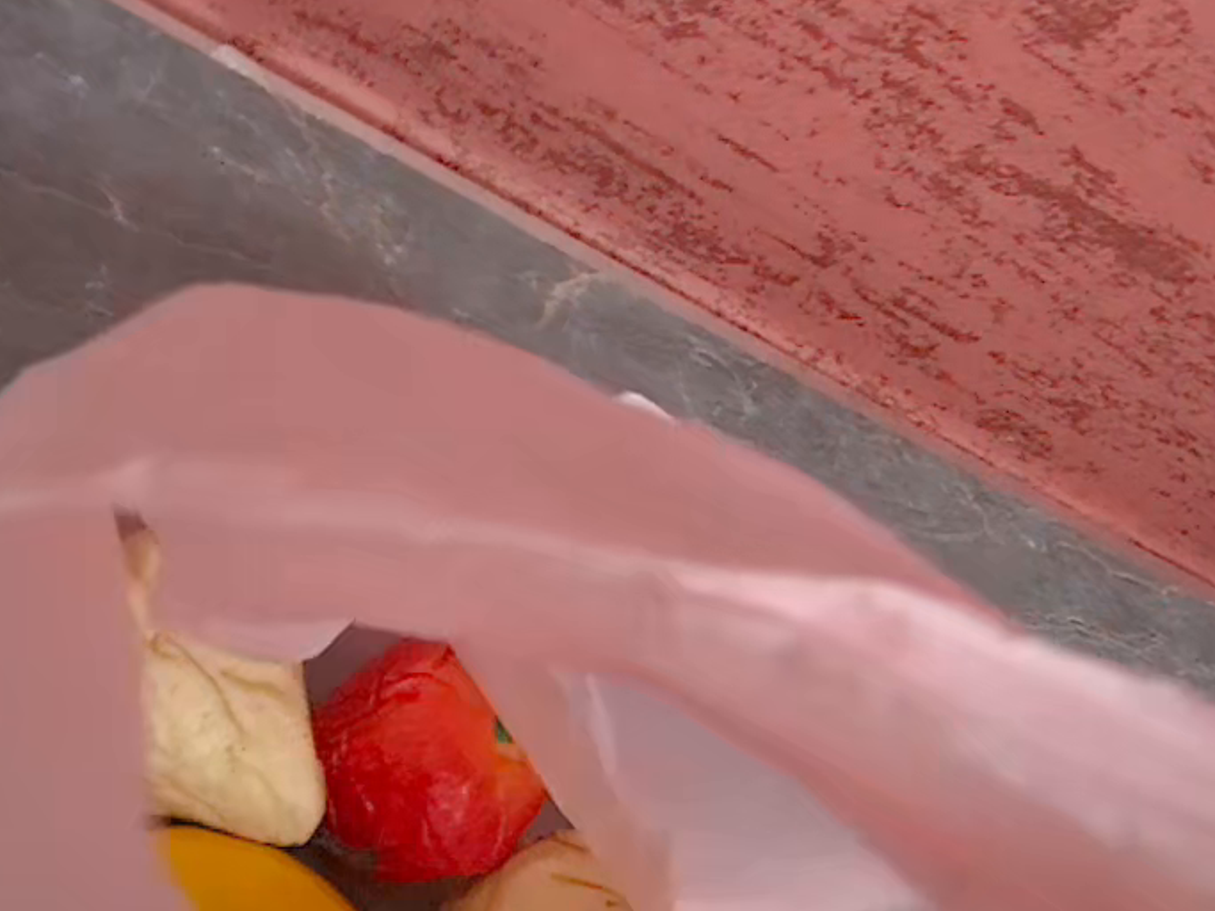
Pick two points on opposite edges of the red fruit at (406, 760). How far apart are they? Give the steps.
Actual size ≈ 6.1 cm
Opposite edges: (347, 682), (488, 869)
Apparent size = sqrt((488 - 347)^2 + (869 - 682)^2) = 234 px
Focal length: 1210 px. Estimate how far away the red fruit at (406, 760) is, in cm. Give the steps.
Depth = focal length * actual size / apparent size = 1210 * 6.1 / 234 = 31.5 cm
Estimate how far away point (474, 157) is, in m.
0.531
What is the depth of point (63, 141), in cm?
43.3
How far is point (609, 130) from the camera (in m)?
0.519
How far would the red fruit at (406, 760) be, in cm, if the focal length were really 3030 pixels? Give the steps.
Depth = focal length * actual size / apparent size = 3030 * 6.1 / 234 = 79.0 cm
